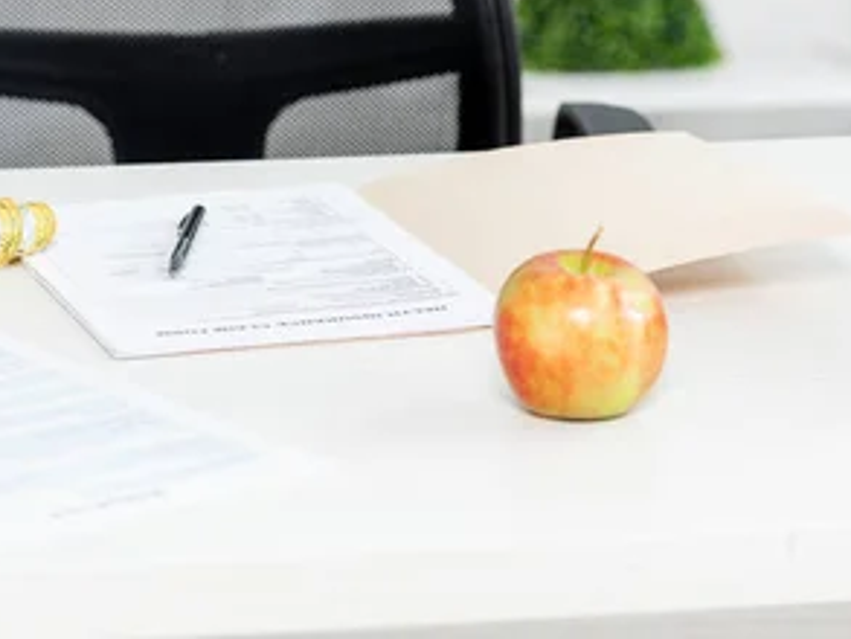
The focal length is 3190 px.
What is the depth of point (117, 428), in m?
1.48
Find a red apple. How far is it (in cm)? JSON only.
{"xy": [579, 335], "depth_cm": 146.3}
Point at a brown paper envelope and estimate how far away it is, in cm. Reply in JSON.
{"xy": [611, 196], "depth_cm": 174.7}
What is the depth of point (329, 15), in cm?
227.8
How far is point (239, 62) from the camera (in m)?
2.27
